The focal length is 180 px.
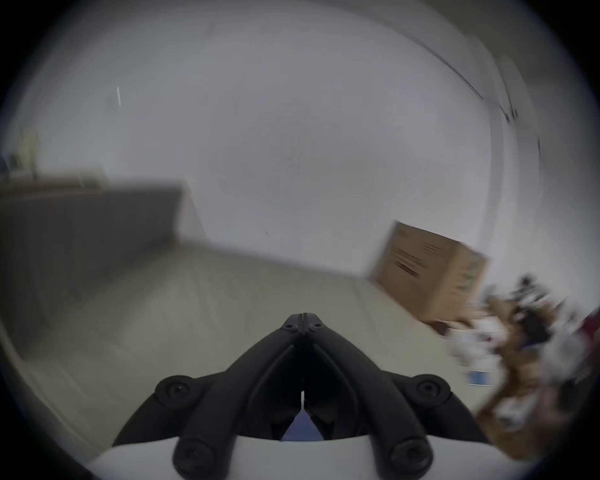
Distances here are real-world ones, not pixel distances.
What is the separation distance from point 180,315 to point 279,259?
81.8cm

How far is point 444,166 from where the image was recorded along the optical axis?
1214 mm

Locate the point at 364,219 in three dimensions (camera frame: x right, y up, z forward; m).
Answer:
(0.459, 0.144, 1.241)

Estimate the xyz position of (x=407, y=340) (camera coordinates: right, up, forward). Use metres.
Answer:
(0.472, -0.443, 0.639)

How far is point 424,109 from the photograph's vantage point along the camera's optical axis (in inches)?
42.03

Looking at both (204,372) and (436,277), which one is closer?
(204,372)

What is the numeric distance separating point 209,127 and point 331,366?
1.327m

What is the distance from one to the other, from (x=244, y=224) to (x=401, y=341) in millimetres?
1079

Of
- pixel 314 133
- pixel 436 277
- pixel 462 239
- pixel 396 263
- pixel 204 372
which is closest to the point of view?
pixel 204 372

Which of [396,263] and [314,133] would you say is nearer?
[314,133]

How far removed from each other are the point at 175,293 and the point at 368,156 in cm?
134.0

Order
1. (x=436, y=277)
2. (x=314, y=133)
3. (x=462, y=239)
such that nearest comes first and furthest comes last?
1. (x=436, y=277)
2. (x=314, y=133)
3. (x=462, y=239)

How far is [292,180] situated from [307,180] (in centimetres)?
9.6

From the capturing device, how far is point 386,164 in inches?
45.56

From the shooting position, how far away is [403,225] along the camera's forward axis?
1244 millimetres

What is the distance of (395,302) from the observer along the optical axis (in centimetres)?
102.6

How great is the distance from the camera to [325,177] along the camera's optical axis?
1.132 meters

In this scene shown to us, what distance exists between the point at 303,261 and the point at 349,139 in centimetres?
90.1

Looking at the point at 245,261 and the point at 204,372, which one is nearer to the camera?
the point at 204,372

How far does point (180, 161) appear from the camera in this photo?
0.970m

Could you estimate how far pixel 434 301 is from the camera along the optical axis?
0.800 m

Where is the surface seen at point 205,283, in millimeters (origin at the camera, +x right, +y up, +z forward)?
(-388, -177, 674)

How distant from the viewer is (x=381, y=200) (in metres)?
1.220
